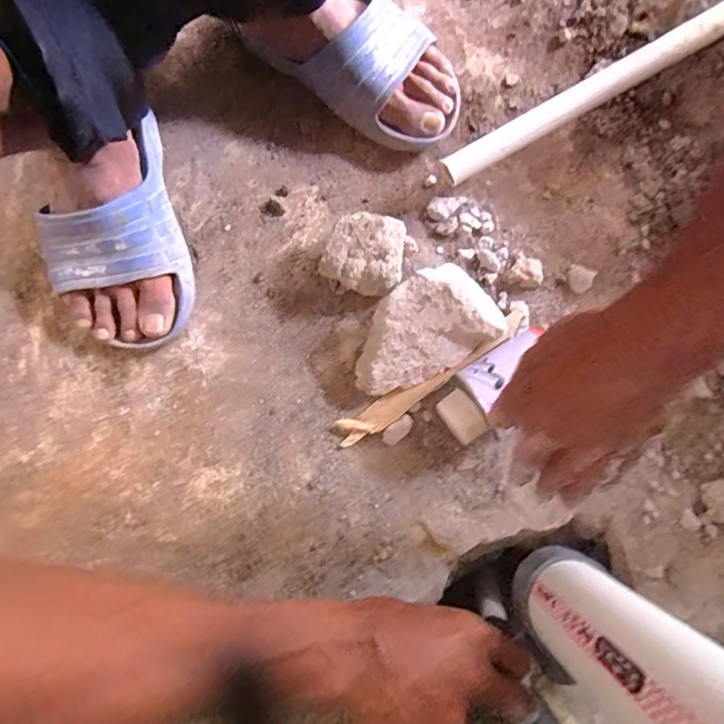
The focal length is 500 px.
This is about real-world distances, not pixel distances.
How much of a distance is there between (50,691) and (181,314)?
307mm

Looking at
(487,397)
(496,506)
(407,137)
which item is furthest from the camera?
(407,137)

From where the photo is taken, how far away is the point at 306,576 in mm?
424

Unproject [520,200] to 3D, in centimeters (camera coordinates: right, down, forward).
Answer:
(15.7, -16.1, 48.5)

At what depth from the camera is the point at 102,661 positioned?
0.700 ft

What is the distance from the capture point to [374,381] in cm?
43.4

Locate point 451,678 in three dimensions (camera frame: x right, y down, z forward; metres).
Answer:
(0.053, 0.187, 0.308)

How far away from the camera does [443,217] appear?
0.476 metres

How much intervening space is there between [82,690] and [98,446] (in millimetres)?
279

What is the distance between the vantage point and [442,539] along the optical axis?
42.7cm

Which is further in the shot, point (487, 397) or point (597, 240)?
point (597, 240)

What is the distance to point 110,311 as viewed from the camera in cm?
44.3

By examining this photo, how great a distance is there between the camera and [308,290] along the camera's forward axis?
47.4 centimetres

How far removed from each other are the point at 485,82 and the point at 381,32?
0.124 meters

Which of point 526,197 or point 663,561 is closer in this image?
point 663,561

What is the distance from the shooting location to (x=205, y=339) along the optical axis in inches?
18.30

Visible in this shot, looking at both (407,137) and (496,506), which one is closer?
(496,506)

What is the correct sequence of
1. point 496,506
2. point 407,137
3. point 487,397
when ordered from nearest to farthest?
1. point 487,397
2. point 496,506
3. point 407,137

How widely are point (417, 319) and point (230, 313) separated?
0.591ft

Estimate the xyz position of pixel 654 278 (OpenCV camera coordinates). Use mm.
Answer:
(144, -41, 243)

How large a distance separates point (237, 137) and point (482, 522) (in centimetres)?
43.7

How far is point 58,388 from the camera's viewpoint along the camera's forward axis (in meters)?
0.453

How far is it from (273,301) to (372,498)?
0.662 ft
